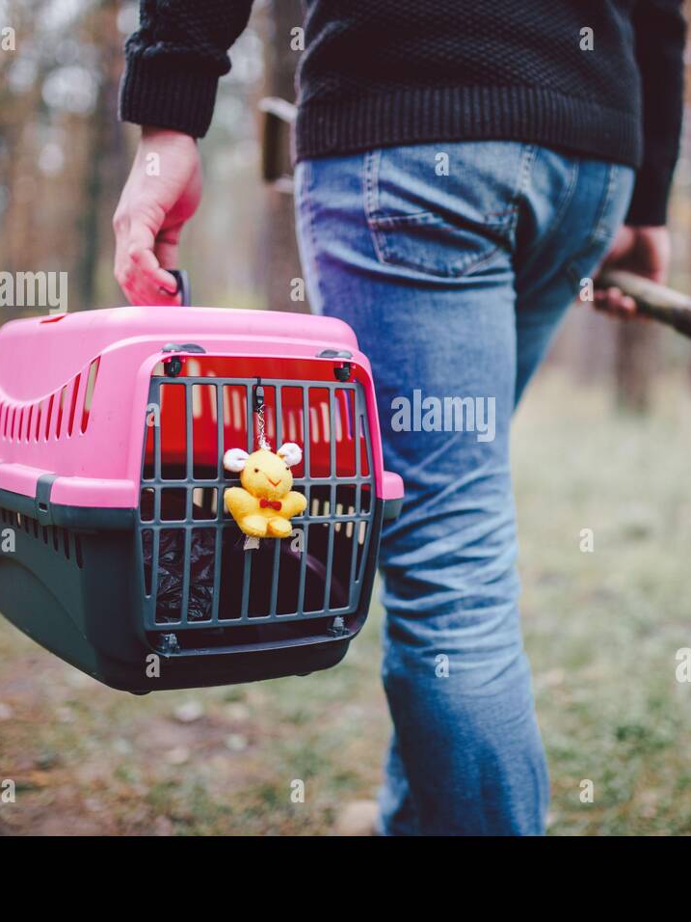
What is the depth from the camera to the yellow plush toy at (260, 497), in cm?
93.1
